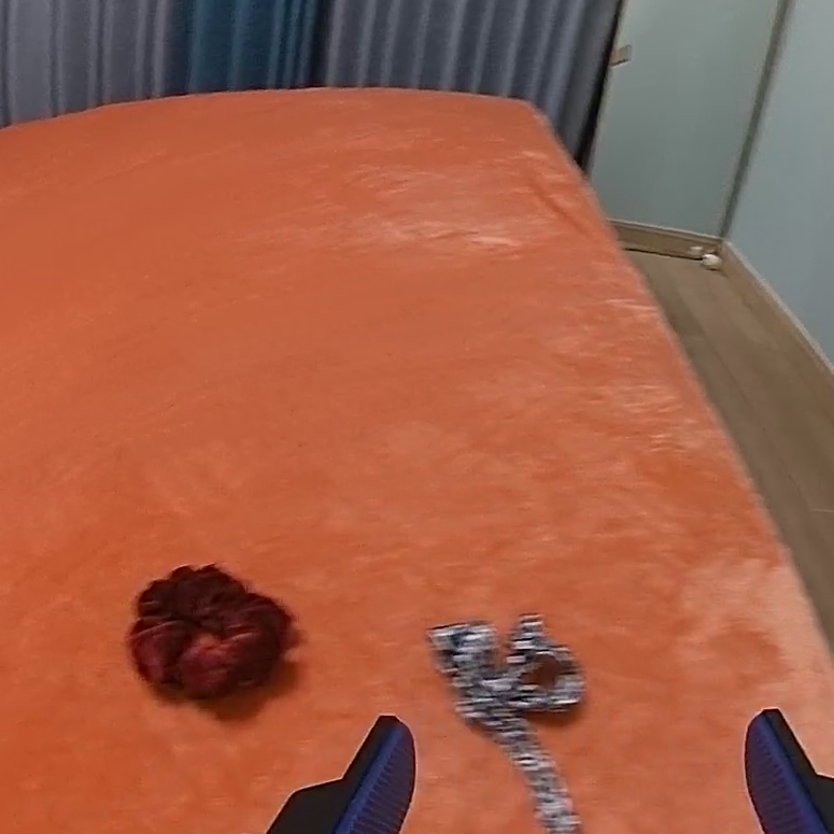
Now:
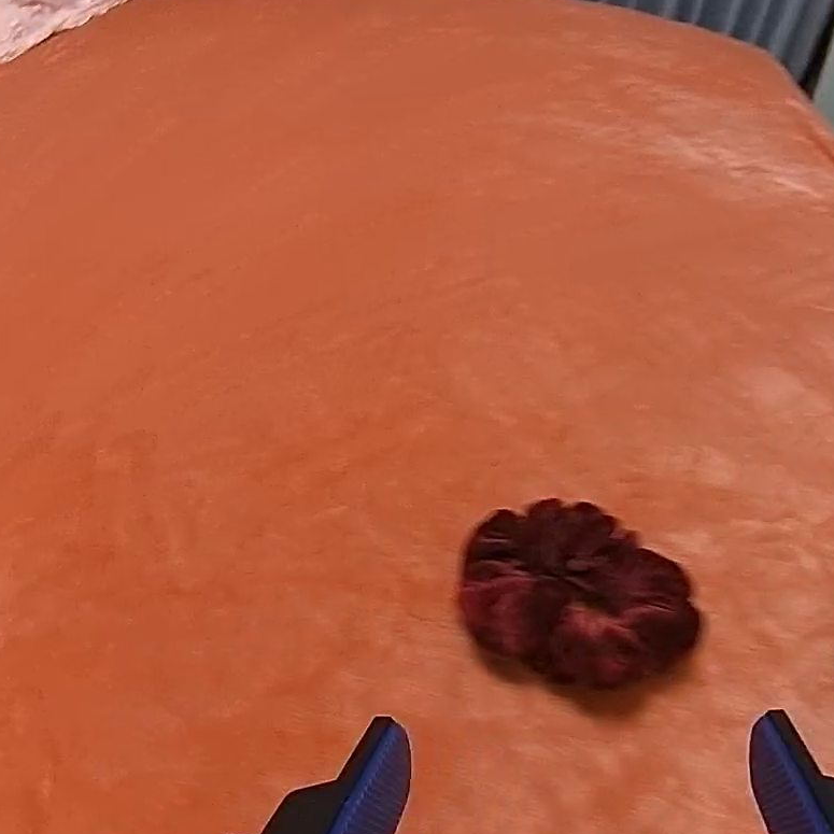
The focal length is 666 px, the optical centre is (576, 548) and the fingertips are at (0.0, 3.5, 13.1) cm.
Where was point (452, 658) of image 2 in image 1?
[135, 690]
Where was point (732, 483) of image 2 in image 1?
[352, 528]
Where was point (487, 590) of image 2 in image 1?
[139, 637]
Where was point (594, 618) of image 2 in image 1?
[210, 647]
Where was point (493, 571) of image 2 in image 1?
[147, 624]
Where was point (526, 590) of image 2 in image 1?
[161, 633]
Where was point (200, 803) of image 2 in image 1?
out of view
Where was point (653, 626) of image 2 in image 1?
[243, 647]
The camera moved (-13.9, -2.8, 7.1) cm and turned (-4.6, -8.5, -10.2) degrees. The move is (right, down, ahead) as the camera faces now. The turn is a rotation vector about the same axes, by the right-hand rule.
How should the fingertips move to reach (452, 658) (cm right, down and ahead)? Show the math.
In image 1: (135, 690)
Lens distortion: too large to triangulate
Depth ~ 22.9 cm
Right of the camera = (x - centre x) * depth / focal length = (452 - 576) * 22.9 / 666 = -4.3 cm
Down from the camera = (y - centre y) * depth / focal length = (658 - 548) * 22.9 / 666 = 3.8 cm
Offset = (right, down, depth) - fingertips = (-4.3, 3.8, 22.9) - (0.0, 3.5, 13.1) = (-4.3, 0.3, 9.8) cm
Between the fingers? no
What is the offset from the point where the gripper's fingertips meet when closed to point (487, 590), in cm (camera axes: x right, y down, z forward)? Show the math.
In image 1: (139, 637)
Lens distortion: too large to triangulate
Depth ~ 22.3 cm
Right of the camera = (x - centre x) * depth / focal length = (487 - 576) * 22.3 / 666 = -3.0 cm
Down from the camera = (y - centre y) * depth / focal length = (590 - 548) * 22.3 / 666 = 1.4 cm
Offset = (right, down, depth) - fingertips = (-3.0, 1.4, 22.3) - (0.0, 3.5, 13.1) = (-3.0, -2.1, 9.2) cm
Between the fingers? no
